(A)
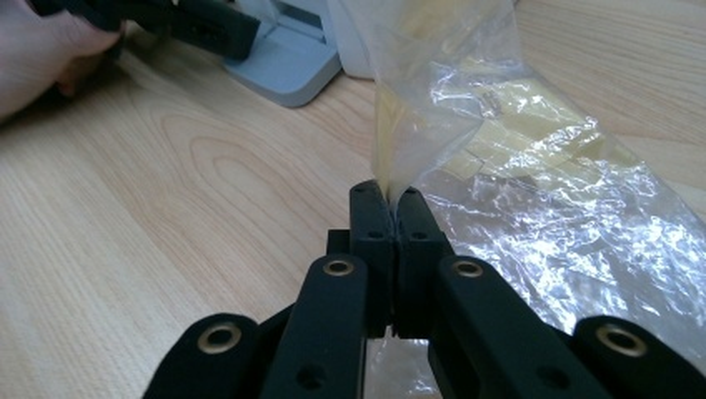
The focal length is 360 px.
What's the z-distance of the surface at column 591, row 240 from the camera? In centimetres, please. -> 12
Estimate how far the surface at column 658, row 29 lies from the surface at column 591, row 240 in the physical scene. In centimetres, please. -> 15
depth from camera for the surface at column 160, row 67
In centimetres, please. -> 23
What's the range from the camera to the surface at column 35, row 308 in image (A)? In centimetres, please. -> 15
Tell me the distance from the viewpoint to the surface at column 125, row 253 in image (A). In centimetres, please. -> 16
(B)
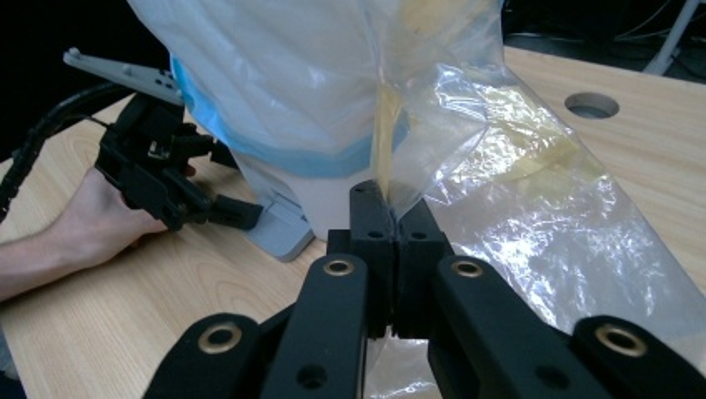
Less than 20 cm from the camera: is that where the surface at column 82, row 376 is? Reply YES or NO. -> NO
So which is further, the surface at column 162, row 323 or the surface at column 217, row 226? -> surface at column 217, row 226
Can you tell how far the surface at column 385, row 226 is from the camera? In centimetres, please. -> 9
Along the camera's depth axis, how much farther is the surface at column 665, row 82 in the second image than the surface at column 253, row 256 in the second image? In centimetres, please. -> 8
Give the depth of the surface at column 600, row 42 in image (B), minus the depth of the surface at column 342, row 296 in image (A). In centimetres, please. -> 138
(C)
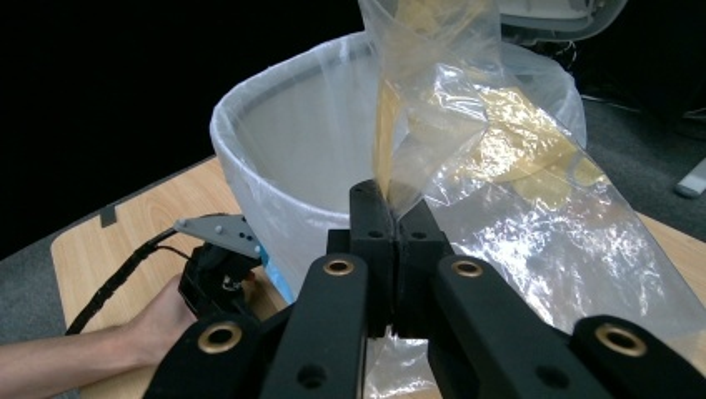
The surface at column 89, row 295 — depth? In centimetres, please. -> 44
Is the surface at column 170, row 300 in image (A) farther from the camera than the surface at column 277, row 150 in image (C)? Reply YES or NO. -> NO
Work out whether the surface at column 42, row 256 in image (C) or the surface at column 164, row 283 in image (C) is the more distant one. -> surface at column 42, row 256 in image (C)
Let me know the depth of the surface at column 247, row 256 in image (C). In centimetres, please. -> 31
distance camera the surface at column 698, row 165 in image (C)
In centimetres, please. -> 131
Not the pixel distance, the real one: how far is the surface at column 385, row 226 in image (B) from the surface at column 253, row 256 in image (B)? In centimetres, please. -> 24
